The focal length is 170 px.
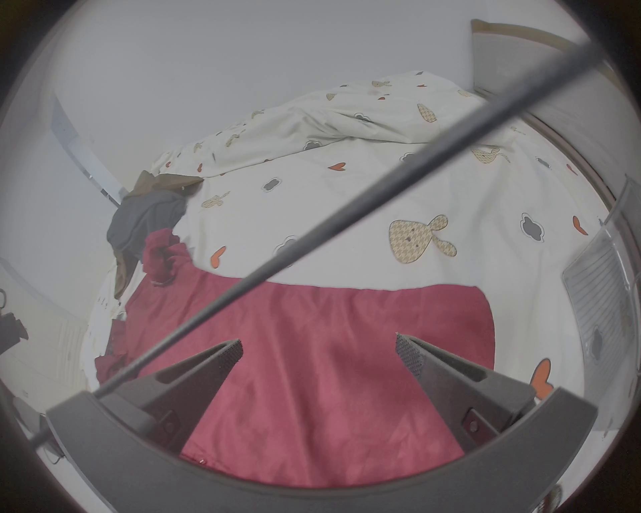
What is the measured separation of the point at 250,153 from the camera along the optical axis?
1.460ft

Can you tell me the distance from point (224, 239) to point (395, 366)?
0.315 metres

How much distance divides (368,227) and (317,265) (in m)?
0.078

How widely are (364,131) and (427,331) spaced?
378 millimetres

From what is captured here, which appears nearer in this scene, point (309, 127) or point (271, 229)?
point (271, 229)

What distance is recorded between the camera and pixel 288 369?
140 millimetres

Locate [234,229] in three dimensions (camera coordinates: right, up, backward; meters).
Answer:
(-0.157, 0.050, -0.295)

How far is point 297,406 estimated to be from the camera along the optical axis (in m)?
0.117

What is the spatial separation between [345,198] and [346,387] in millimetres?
233

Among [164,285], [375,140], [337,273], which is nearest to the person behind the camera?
[337,273]

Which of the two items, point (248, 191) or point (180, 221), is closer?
point (248, 191)

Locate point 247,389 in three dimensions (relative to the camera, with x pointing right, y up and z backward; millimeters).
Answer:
(-71, -130, -137)

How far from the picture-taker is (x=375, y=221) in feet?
0.688

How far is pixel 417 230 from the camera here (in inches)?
7.24

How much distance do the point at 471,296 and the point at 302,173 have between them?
33.5 cm

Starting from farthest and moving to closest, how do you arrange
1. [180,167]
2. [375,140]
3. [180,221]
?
1. [180,167]
2. [180,221]
3. [375,140]

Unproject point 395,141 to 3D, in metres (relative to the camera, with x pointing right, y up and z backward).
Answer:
(0.154, 0.236, -0.296)

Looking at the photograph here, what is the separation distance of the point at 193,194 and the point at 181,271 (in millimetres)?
391

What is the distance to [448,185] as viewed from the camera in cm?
20.5

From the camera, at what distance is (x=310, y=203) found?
0.265 meters

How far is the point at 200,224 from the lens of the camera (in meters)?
0.355

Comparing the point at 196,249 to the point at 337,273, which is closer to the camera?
the point at 337,273

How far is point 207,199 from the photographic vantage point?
0.423 metres
